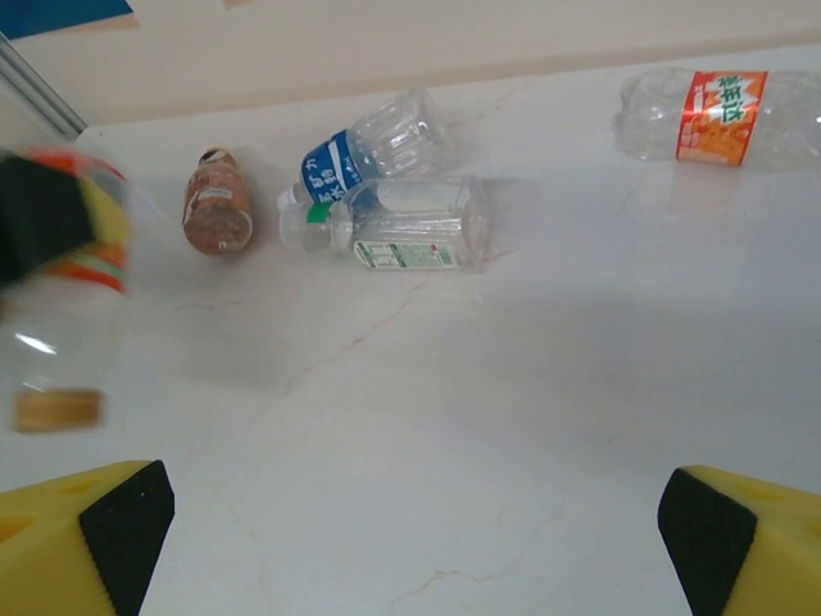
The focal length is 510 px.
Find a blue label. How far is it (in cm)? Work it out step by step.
Position in the image: (329, 167)
Opposite edges: (303, 179), (353, 162)
Apparent span = √((353 − 303)² + (179 − 162)²) = 53 px
Actual span ≈ 4.5 cm
Distance = focal length × actual span ÷ apparent span = 510 × 4.5 ÷ 53 = 43.3 cm
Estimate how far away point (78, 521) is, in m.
0.07
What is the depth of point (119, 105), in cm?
70.9
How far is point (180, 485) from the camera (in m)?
0.34
